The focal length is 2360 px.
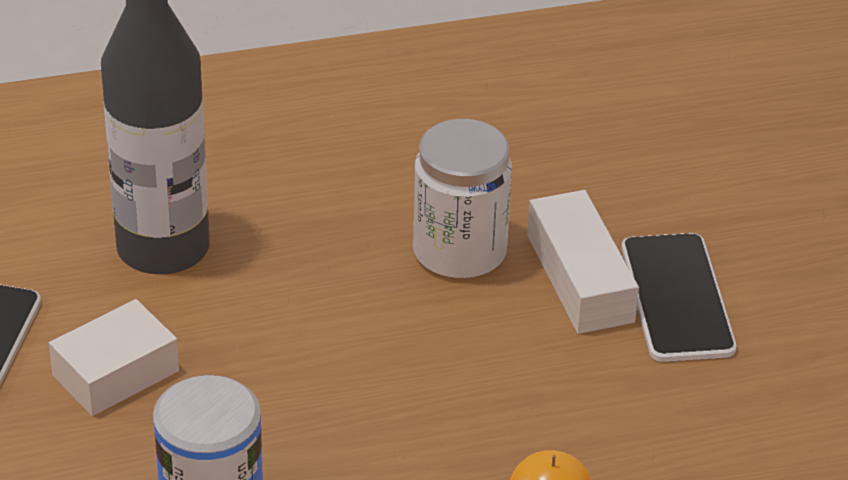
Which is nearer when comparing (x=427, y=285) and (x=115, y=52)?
(x=115, y=52)

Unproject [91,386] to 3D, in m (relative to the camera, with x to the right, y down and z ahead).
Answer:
(-0.247, 0.109, 1.757)

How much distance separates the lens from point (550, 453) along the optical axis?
168.5 cm

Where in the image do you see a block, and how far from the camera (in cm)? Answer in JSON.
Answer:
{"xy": [582, 261], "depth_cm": 186.1}

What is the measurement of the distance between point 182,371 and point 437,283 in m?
0.223

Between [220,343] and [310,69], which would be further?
[310,69]

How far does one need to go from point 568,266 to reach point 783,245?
0.658 ft

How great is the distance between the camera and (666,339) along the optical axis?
6.040 ft

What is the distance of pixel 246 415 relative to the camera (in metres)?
1.628

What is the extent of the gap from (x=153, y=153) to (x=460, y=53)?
0.407 m

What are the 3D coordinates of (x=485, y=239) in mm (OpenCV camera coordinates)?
(49, 0, 1872)

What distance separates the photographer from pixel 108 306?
1867 mm

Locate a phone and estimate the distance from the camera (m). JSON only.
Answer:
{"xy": [678, 297], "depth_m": 1.878}

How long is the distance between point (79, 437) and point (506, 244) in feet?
1.257

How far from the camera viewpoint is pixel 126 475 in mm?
1732

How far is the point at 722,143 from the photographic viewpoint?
6.685 ft

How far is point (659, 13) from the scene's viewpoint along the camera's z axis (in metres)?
2.178

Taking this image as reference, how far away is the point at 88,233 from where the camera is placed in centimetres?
193.1
